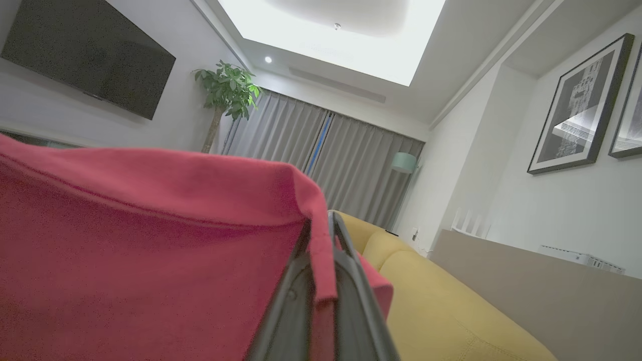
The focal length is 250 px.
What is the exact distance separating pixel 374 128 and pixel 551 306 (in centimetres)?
337.5

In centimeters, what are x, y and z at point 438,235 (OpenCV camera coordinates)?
(82.4, 25.3, 173.8)

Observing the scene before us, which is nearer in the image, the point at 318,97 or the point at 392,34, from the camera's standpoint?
the point at 392,34

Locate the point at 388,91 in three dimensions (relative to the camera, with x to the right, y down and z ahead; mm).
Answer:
(871, -1415, 3200)

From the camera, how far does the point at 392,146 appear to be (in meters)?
3.680

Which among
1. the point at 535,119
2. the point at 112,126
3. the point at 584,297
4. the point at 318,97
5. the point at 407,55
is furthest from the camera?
the point at 318,97

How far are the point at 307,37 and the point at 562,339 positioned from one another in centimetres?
345.7

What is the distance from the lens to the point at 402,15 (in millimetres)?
2137

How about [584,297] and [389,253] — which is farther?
[389,253]

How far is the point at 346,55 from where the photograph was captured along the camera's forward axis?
9.740 ft

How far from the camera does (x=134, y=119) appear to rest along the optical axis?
7.953ft

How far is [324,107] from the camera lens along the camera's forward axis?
3.759m

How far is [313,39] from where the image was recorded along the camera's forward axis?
299.3 cm

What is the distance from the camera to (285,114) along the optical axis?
3906 mm

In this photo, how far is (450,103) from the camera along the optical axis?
8.909 feet

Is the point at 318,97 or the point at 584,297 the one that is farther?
the point at 318,97

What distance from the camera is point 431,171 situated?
2602 mm

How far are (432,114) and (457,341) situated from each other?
3.301 m

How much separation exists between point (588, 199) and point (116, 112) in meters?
3.352

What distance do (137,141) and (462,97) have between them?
10.942 ft

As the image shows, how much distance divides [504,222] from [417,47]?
1.908 meters

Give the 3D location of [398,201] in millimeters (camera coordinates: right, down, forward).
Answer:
(1139, 16, 3628)

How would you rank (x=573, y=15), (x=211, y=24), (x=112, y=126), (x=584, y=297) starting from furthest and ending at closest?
1. (x=211, y=24)
2. (x=112, y=126)
3. (x=573, y=15)
4. (x=584, y=297)
